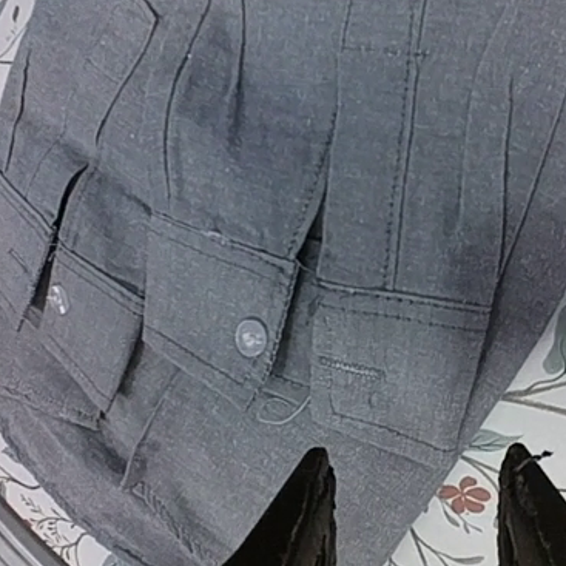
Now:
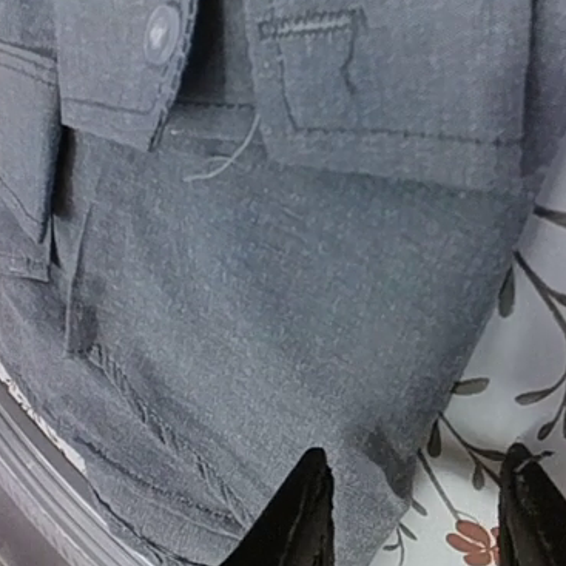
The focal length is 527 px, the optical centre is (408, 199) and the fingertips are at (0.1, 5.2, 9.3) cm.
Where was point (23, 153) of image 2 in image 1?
[99, 348]
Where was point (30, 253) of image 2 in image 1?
[82, 408]
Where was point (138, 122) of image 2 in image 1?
[229, 384]
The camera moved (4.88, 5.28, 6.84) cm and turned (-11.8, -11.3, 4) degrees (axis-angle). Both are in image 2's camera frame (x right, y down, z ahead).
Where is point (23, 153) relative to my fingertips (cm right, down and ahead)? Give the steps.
Match in image 1: (99, 348)
Lens distortion: too large to triangulate
Estimated depth ≈ 12.2 cm
Right of the camera ≈ -11.0 cm
Down from the camera ≈ -1.3 cm
From the fingertips = (right, down, depth) − fingertips = (-11.0, -1.3, 12.2) − (0.1, 5.2, 9.3) = (-11.1, -6.5, 2.9) cm
Would the fingertips close on that exact spot? no
